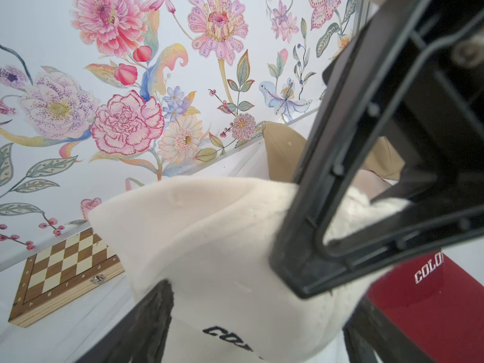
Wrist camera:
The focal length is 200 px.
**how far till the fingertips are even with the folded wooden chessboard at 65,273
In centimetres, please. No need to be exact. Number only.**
19

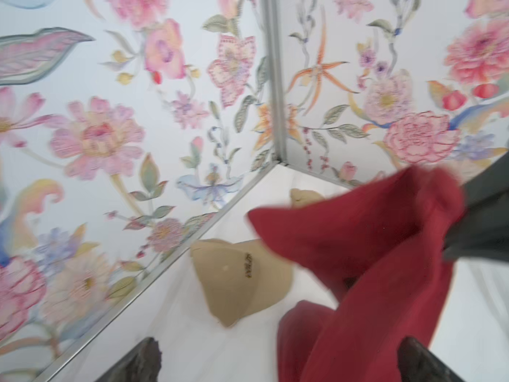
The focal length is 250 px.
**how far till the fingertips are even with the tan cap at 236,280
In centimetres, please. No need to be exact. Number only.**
31

